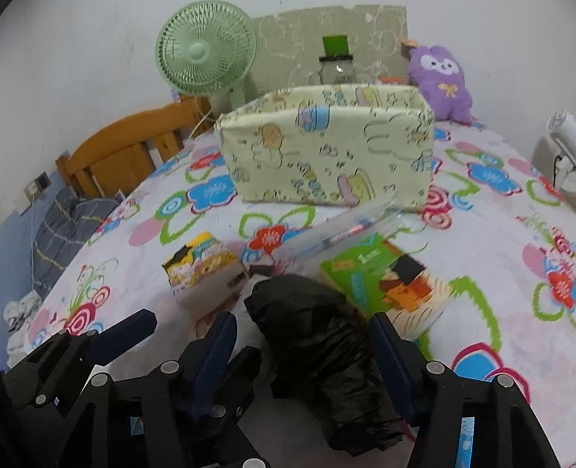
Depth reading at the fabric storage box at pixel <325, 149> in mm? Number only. 207
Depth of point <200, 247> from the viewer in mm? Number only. 194
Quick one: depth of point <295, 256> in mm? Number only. 173
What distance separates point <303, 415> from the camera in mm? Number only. 111
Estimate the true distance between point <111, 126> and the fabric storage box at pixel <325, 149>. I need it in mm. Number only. 923
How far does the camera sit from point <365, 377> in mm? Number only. 96
